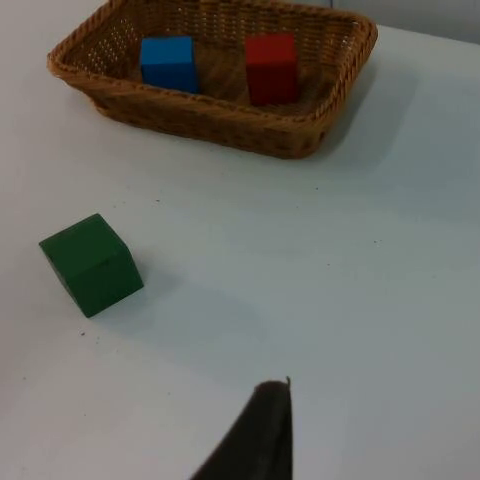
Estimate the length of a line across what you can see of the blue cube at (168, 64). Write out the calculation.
Physical size: about 5.0 cm
Edges: (141, 66), (194, 64)
Size in the image = sqrt((194 - 141)^2 + (66 - 64)^2) = 53 px
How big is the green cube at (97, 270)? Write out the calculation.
Physical size: about 6.7 cm
Edges: (71, 226), (116, 302)
Size in the image = sqrt((116 - 71)^2 + (302 - 226)^2) = 88 px
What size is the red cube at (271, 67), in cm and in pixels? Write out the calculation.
Physical size: about 6.7 cm
Edges: (269, 34), (274, 103)
Size in the image = sqrt((274 - 269)^2 + (103 - 34)^2) = 69 px
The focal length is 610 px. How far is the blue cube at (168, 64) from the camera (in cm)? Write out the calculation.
Distance = focal length * physical size / size in the image = 610 * 5.0 / 53 = 57.5 cm
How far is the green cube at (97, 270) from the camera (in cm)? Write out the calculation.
Distance = focal length * physical size / size in the image = 610 * 6.7 / 88 = 46.4 cm
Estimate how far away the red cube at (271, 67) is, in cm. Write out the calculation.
Distance = focal length * physical size / size in the image = 610 * 6.7 / 69 = 59.2 cm
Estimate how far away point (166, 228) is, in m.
0.533
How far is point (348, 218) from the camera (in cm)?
53.6
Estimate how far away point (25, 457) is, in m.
0.400
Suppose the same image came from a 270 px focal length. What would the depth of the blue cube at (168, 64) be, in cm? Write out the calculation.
Distance = focal length * physical size / size in the image = 270 * 5.0 / 53 = 25.5 cm
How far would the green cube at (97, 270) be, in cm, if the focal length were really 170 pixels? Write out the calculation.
Distance = focal length * physical size / size in the image = 170 * 6.7 / 88 = 12.9 cm
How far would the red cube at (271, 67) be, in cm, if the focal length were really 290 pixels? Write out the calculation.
Distance = focal length * physical size / size in the image = 290 * 6.7 / 69 = 28.2 cm
